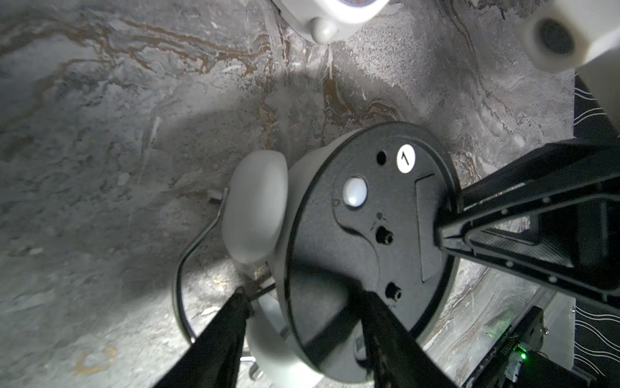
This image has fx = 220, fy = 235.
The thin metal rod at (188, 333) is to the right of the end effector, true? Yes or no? No
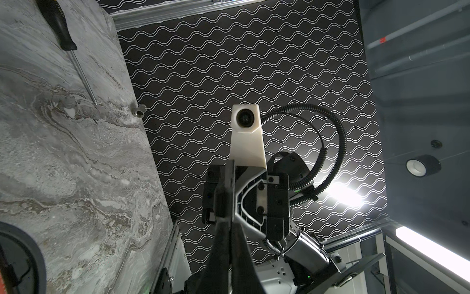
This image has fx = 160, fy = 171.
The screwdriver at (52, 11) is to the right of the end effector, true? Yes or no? No
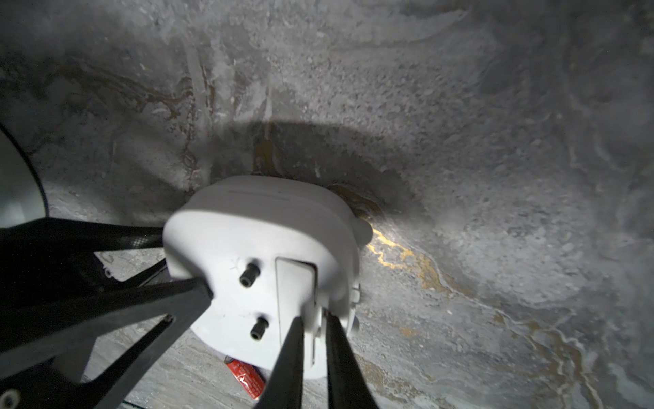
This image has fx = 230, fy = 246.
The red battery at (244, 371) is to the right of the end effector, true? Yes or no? No
